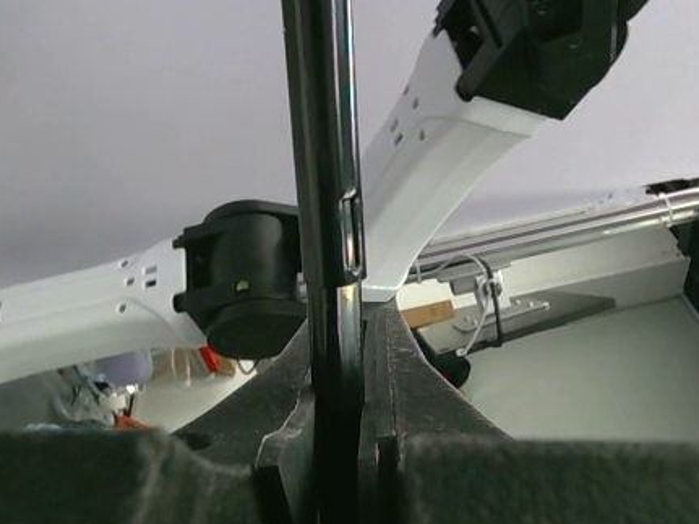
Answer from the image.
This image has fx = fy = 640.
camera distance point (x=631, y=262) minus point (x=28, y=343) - 112.4 inches.
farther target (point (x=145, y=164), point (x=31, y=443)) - Point (x=145, y=164).
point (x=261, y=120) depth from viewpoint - 27.4 inches.
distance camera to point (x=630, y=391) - 119.1 inches.
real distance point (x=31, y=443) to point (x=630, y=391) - 132.0 inches.
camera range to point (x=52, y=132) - 26.8 inches.
